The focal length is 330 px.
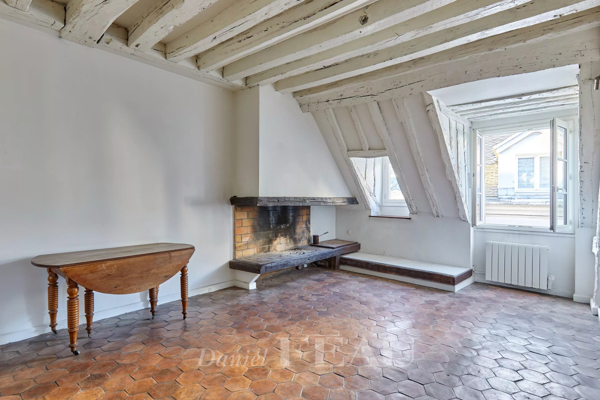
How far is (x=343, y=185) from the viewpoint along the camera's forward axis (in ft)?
17.4

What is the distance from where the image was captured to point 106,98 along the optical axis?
3.17 m

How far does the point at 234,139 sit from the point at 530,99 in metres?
3.46

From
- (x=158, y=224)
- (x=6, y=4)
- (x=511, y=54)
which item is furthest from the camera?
(x=158, y=224)

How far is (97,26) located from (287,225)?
3221mm

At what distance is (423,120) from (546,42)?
1.33 m

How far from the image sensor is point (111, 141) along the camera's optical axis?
3205 mm

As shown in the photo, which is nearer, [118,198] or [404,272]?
[118,198]

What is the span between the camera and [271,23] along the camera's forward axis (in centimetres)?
272

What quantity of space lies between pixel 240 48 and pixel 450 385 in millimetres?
3116

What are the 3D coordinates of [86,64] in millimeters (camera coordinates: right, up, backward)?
(-1944, 1234, -3041)

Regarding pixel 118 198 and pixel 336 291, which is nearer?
pixel 118 198

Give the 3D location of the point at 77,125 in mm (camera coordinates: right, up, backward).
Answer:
(-1988, 666, -2993)

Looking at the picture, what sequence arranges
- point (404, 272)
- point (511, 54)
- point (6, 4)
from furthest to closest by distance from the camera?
point (404, 272) > point (511, 54) > point (6, 4)

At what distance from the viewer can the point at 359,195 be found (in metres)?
5.39

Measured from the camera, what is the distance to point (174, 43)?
3210 mm

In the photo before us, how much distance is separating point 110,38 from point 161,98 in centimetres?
76

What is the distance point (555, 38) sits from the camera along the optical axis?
106 inches

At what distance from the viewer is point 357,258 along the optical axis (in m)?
5.11

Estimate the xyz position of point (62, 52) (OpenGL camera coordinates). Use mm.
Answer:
(-2058, 1285, -2907)

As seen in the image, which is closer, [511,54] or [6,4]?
[6,4]

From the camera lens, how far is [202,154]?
3.97 m

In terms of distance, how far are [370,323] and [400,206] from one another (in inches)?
108
